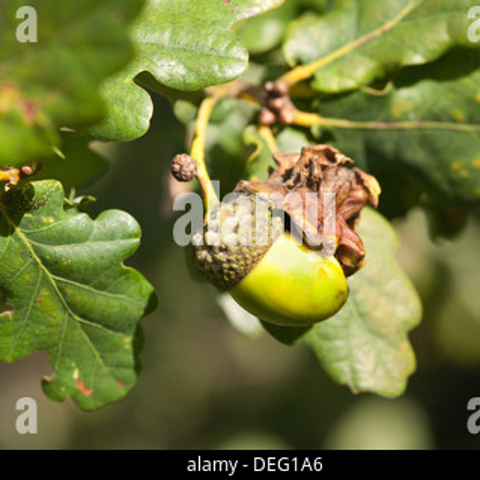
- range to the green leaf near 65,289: 6.6 inches.
